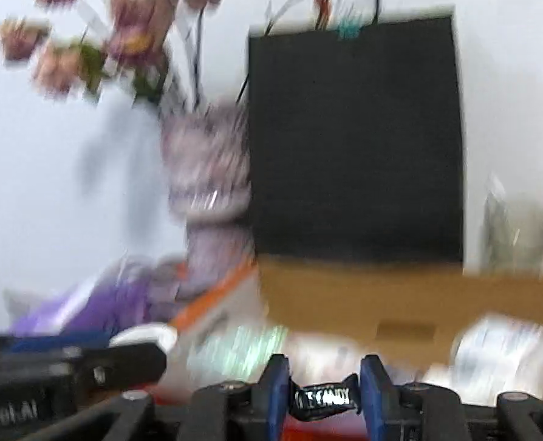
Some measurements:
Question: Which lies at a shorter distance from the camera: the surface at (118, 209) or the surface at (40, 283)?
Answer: surface at (118, 209)

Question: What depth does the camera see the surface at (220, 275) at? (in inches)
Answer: 24.2

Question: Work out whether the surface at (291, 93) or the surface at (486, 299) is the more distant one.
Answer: surface at (291, 93)

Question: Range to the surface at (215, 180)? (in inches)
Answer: 22.6

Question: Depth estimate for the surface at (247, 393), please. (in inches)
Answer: 3.9

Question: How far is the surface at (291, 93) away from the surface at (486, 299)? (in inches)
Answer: 12.1

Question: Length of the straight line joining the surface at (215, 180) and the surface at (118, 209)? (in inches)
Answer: 13.7

